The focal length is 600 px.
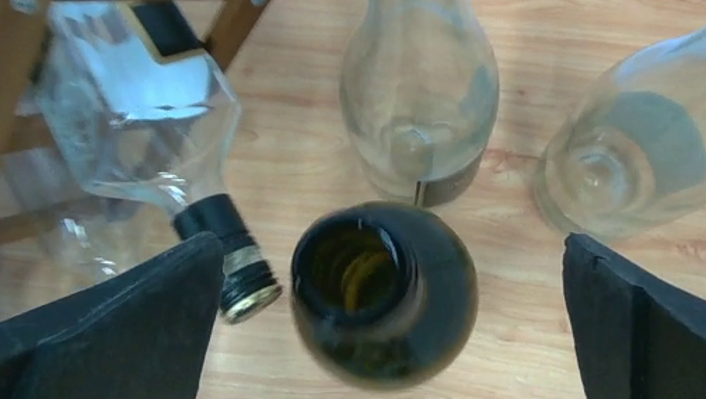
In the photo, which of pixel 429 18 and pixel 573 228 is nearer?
pixel 429 18

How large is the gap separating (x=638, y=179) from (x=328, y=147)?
0.752ft

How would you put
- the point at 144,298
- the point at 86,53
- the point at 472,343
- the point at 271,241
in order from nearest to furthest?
the point at 144,298 < the point at 86,53 < the point at 472,343 < the point at 271,241

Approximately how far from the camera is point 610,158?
282 mm

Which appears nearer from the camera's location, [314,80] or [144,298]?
[144,298]

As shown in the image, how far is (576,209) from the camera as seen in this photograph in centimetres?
33.7

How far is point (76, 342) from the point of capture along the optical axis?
0.091m

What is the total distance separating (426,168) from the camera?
301 mm

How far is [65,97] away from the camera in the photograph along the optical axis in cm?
28.3

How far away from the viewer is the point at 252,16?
0.302m

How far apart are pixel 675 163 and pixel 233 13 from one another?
0.217 meters

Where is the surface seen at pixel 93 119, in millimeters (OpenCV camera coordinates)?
(-113, -36, 276)

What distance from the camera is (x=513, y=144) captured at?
0.427 m

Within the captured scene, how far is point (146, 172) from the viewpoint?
283 mm

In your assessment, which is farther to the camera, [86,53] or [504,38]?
[504,38]

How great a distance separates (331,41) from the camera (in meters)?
0.460

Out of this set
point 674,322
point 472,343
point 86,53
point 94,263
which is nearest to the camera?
point 674,322

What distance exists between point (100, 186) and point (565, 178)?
0.240 m

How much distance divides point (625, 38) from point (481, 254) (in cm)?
19.9

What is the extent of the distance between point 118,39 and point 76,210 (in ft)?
0.400

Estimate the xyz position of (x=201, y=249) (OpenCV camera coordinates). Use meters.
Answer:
(-0.033, 0.011, 0.139)

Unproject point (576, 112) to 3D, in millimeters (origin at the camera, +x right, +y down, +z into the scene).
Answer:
(119, -46, 308)

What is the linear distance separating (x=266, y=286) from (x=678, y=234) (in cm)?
29.5
